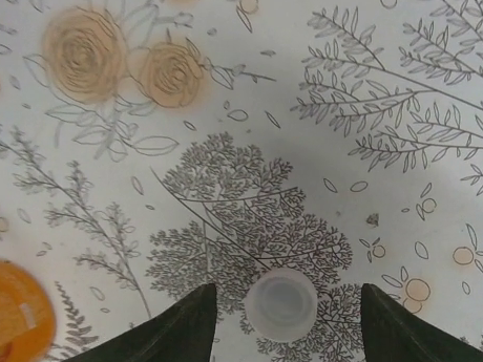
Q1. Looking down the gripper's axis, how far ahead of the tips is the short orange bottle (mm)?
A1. 8

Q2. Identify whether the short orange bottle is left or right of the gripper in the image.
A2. left

